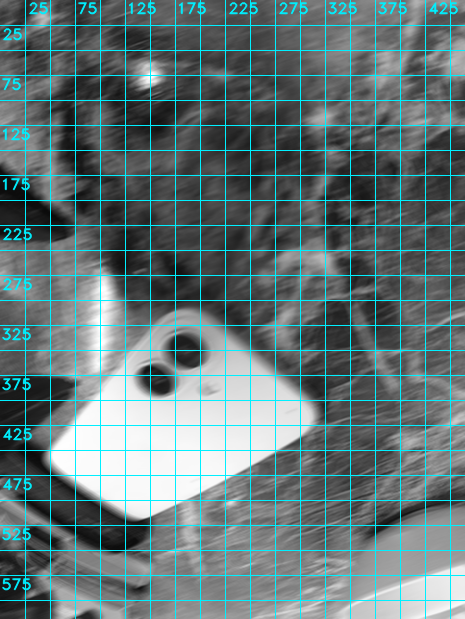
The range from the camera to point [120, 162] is 9.5 cm.
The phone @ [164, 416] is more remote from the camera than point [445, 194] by 3.9 cm.
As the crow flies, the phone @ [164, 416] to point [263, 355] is 4.8 cm.
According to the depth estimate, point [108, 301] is 11.6 cm from the camera.
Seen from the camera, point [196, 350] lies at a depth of 10.7 cm.
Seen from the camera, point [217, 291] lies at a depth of 10.9 cm.
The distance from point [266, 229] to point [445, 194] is 5.8 cm.
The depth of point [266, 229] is 9.8 cm.
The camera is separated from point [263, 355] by 11.3 cm.
